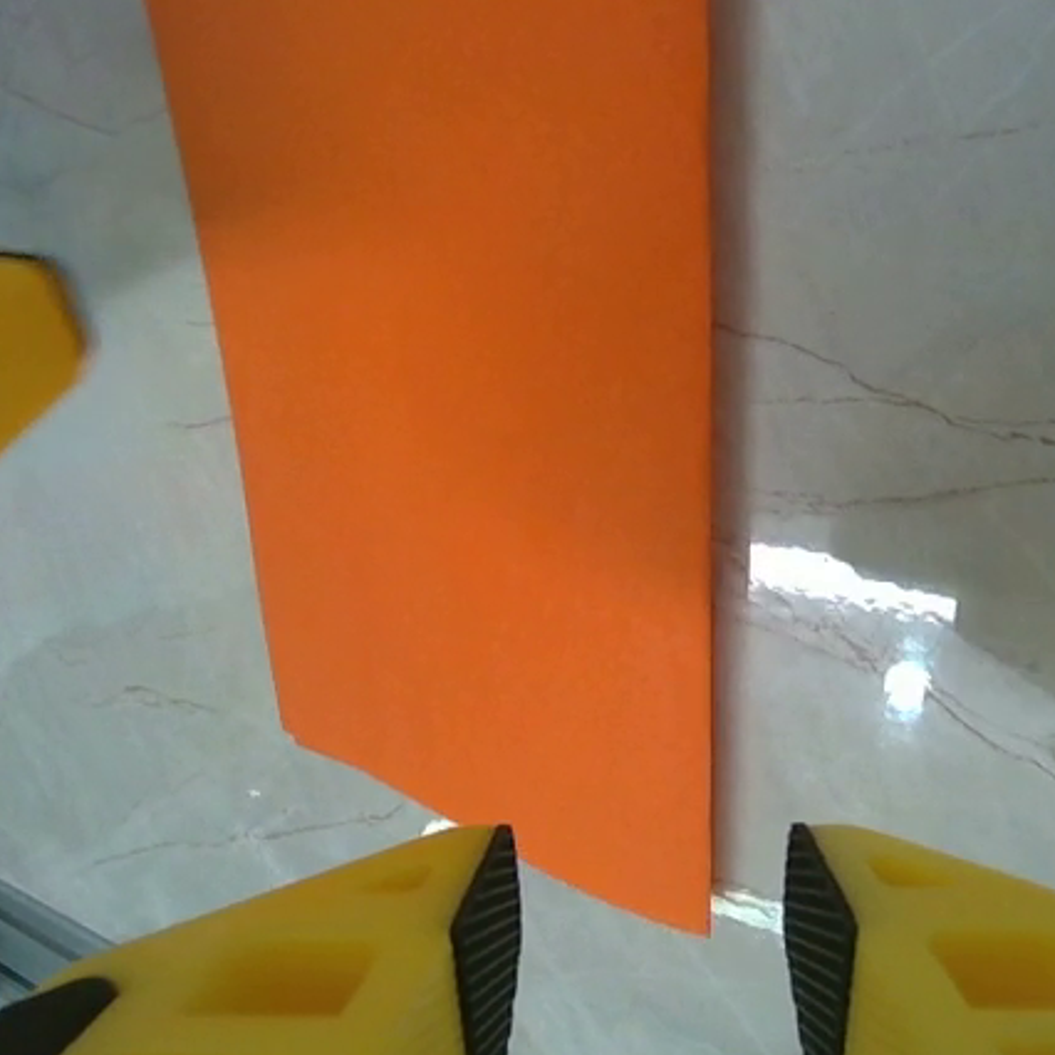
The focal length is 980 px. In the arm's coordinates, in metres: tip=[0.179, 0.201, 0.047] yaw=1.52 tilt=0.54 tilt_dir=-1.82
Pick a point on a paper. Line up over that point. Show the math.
Paper: pixel (476, 355)
Where the gripper would land: (805, 685)
Gap right in the picture: about -0.049 m
Gap up in the picture: about 0.039 m
Picture right, in the arm's axes = (cos(yaw), sin(yaw)) = (cos(1.52), sin(1.52)) = (0.051, 0.999)
Picture up, in the arm's axes = (-sin(yaw), cos(yaw)) = (-0.999, 0.051)
Move = gap right * picture right + gap up * picture up = -0.049 * (0.051, 0.999) + 0.039 * (-0.999, 0.051) = (-0.041, -0.047) m
New position = tip + move = (0.179, 0.201) + (-0.041, -0.047) = (0.138, 0.154) m
Distance to move = sqrt((-0.041)^2 + (-0.047)^2) = 0.062 m
Already lined up (within 0.02 m)? 0.062 >= 0.02, so no
